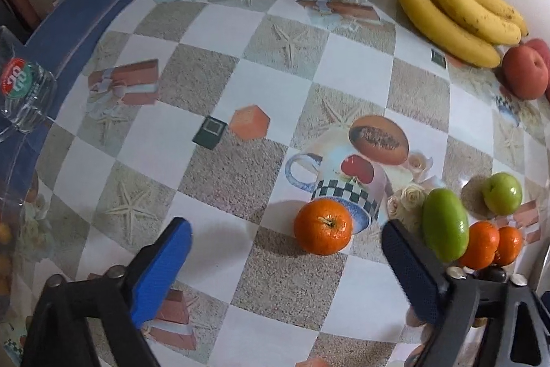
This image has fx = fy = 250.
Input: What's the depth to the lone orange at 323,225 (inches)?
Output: Close to 5.5 inches.
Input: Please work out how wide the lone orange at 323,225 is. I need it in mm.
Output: About 37 millimetres, judging by the image.
